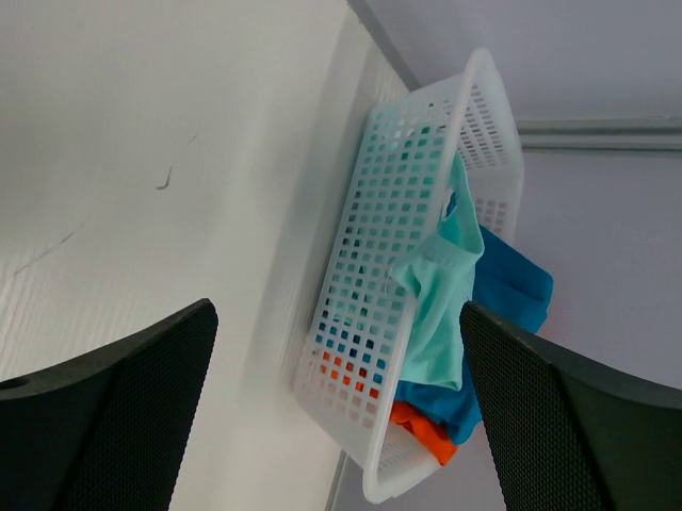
camera-to-spot at (635, 327) distance (mm) ... 422
camera-to-spot at (197, 434) distance (mm) ... 282
camera-to-spot at (328, 249) distance (mm) ... 369
camera-to-spot at (384, 447) distance (mm) ... 357
camera-to-spot at (174, 443) distance (mm) ... 112
